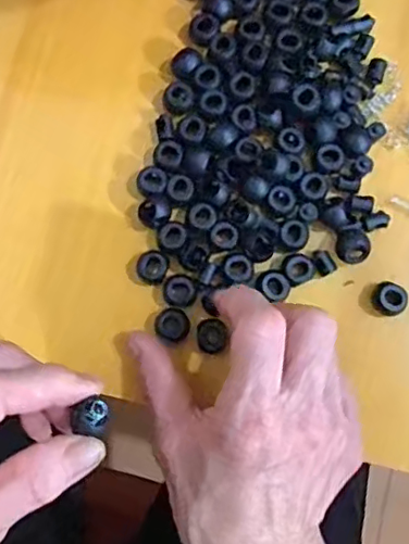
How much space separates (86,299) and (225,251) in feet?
0.255

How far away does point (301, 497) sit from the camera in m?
0.271

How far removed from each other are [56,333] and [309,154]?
0.165m

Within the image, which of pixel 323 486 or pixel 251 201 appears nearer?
pixel 323 486

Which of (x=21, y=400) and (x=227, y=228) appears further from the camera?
(x=227, y=228)

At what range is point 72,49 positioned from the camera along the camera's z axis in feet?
1.139

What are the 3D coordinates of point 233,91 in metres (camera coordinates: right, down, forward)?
(0.016, -0.097, 0.333)

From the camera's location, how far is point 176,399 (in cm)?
29.8

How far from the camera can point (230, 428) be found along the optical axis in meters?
0.256

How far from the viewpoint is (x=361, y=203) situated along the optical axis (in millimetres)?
336

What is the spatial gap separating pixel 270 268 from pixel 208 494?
0.386ft

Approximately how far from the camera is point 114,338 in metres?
0.328

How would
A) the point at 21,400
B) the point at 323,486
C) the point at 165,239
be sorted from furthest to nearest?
the point at 165,239 → the point at 323,486 → the point at 21,400

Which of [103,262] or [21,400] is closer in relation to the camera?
[21,400]

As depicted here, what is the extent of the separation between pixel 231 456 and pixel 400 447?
0.117 metres

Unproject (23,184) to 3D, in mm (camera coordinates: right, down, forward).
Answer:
(-99, -48, 338)

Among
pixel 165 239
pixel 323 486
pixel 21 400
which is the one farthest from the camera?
pixel 165 239

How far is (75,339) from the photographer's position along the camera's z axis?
0.328 meters

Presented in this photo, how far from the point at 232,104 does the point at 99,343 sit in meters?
0.145

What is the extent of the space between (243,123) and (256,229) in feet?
0.191

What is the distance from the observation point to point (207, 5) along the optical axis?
344mm

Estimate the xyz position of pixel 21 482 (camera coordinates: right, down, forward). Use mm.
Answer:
(-69, 79, 237)

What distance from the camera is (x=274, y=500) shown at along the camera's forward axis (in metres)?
0.265
